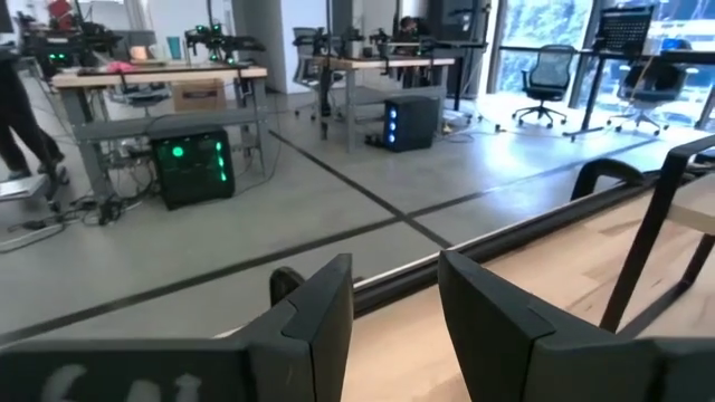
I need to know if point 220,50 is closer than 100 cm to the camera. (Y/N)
N

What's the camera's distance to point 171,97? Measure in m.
Roughly 2.93 m.

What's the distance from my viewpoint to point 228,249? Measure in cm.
198 cm.

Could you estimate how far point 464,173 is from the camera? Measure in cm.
304 cm, roughly.

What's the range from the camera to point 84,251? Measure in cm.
About 195 cm from the camera.

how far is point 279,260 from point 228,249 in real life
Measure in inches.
The distance is about 13 in.

